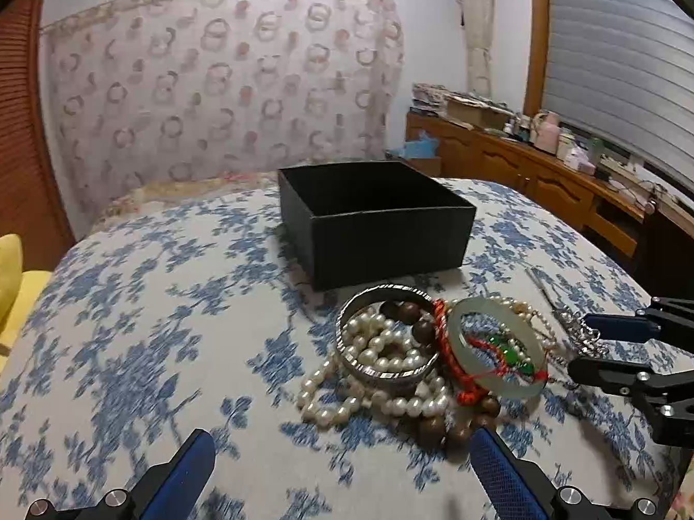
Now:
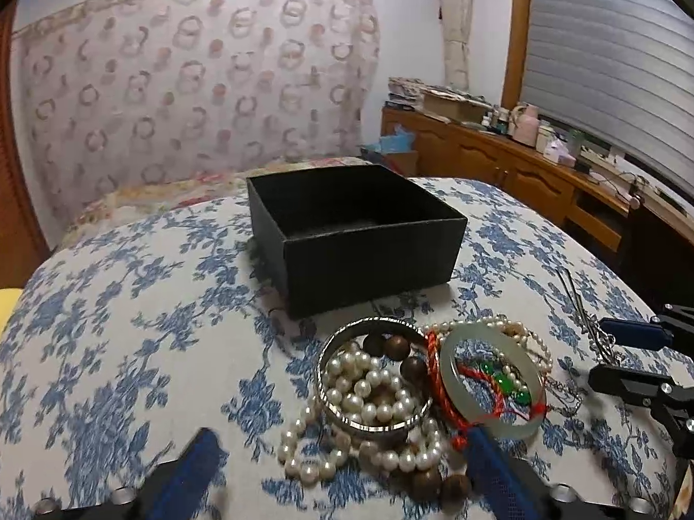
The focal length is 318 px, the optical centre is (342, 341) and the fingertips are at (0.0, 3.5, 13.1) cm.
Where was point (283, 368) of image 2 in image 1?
[306, 330]
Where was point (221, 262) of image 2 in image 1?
[252, 243]
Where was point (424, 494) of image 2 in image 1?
[430, 441]
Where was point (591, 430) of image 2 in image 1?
[593, 404]
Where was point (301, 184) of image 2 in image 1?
[329, 177]
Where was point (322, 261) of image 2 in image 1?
[345, 238]
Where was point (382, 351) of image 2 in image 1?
[396, 316]
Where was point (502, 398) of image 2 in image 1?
[506, 366]
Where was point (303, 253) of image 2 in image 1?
[328, 231]
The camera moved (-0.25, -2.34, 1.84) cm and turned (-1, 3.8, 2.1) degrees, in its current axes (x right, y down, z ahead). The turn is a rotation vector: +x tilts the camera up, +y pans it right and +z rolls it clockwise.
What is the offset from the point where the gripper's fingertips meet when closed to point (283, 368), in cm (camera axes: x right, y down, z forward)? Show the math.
Match in image 1: (306, 330)
Lens distortion: small
With the camera's turn undone = (306, 330) rotated by (1, -3.8, -2.1) degrees = (284, 326)
Disparity in y = 326 − 368 = -42 px
Pixels from centre = 326 − 341 = -15 px
Depth = (focal length × move down − pixels from centre × move ahead) / disparity = (318 × (-2.34) − (-15) × 1.84) / (-42) = (-744.12 − (-27.6)) / (-42) = -716.52 / (-42) = 17.1 cm
Right of the camera = (x − centre x) × depth / focal length = (283 − 342) × 17.1 / 318 = -3.2 cm
Down from the camera = (y − centre y) × depth / focal length = (368 − 341) × 17.1 / 318 = 1.5 cm
From the fingertips = (right, down, depth) − fingertips = (-3.2, 1.5, 17.1) − (0.0, 3.5, 13.1) = (-3.2, -2.0, 4.0) cm
Between the fingers? no
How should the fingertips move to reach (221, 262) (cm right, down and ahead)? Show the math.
Match in image 1: (252, 243)
Lens distortion: small
With the camera's turn undone = (252, 243) rotated by (1, -3.8, -2.1) degrees = (224, 239)
Disparity in y = 239 − 262 = -23 px
Pixels from centre = 239 − 341 = -102 px
Depth = (focal length × move down − pixels from centre × move ahead) / disparity = (318 × (-2.34) − (-102) × 1.84) / (-23) = (-744.12 − (-187.68)) / (-23) = -556.44 / (-23) = 24.2 cm
Right of the camera ≈ -9.9 cm
Down from the camera ≈ -6.5 cm
From the fingertips = (right, down, depth) − fingertips = (-9.9, -6.5, 24.2) − (0.0, 3.5, 13.1) = (-9.9, -10.0, 11.1) cm
Between the fingers? no
